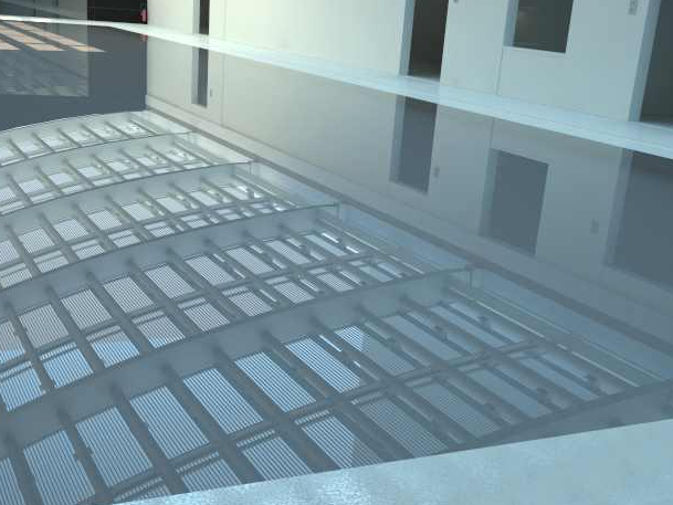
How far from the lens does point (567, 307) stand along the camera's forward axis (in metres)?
5.23

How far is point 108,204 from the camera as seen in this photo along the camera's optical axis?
687 centimetres

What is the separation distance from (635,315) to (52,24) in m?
31.7

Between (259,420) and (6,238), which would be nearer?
(259,420)

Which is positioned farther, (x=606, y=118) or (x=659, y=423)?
(x=606, y=118)

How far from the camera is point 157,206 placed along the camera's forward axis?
696 cm

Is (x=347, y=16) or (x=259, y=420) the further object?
(x=347, y=16)

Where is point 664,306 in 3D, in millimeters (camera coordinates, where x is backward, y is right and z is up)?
(-5405, 1844, -306)

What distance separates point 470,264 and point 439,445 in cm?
273

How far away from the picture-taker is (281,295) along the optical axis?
5049 millimetres

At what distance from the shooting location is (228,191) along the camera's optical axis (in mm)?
7681

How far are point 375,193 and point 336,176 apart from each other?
78 cm

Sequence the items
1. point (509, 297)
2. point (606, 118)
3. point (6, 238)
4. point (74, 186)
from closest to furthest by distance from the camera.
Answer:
1. point (509, 297)
2. point (6, 238)
3. point (74, 186)
4. point (606, 118)

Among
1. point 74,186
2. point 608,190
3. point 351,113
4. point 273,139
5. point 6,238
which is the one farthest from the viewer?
point 351,113

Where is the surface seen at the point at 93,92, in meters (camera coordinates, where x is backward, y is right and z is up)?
(-14.02, -3.43, 2.23)

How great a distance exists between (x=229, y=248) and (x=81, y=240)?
884 mm

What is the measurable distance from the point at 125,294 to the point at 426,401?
5.98 feet

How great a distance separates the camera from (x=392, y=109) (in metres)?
15.0

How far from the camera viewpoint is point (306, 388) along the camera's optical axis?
382 cm

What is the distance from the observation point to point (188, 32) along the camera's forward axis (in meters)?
35.3

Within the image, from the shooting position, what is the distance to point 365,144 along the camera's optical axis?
1099 cm

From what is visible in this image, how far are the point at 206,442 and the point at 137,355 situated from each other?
0.89m

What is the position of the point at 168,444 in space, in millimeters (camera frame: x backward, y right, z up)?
(-3233, -573, -654)
